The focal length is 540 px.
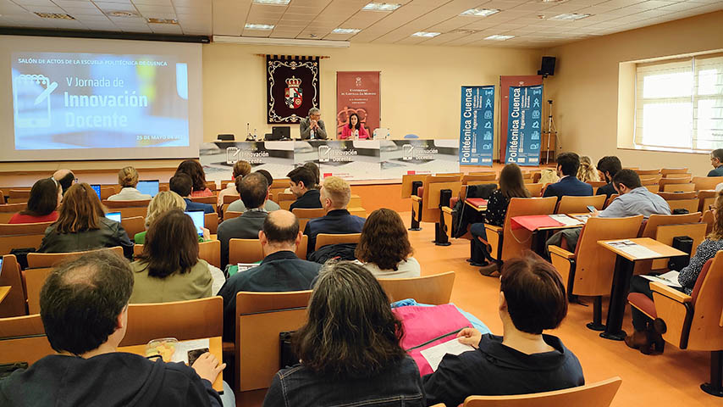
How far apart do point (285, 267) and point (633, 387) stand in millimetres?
2238

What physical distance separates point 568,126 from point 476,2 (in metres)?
6.48

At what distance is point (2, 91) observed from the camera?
34.3 ft

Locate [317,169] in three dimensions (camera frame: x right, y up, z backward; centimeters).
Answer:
(-46, 35, -554)

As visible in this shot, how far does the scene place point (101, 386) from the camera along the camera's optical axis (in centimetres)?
124

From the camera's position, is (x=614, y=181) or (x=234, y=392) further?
(x=614, y=181)

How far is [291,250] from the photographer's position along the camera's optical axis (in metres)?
2.73

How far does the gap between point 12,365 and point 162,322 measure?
0.54 meters

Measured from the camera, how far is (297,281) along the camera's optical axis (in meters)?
2.53

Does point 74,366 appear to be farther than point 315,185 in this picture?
No

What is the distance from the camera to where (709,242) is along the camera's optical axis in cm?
309

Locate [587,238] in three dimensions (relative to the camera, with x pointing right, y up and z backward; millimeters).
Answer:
(1668, -259, -3961)

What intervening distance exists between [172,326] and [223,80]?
35.1 ft

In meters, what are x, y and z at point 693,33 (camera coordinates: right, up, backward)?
(6.36, 3.25, -10.30)

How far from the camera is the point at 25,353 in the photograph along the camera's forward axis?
76.3 inches

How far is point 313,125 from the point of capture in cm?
910

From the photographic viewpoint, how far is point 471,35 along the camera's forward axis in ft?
39.3

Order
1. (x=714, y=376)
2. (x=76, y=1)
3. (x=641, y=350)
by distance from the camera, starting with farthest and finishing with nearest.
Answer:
(x=76, y=1), (x=641, y=350), (x=714, y=376)

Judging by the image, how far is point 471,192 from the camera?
19.3ft

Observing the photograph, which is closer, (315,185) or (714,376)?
(714,376)

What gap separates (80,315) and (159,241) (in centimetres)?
114

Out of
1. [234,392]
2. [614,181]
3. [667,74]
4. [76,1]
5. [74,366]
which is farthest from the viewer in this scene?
[667,74]

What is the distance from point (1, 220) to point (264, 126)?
7857 mm
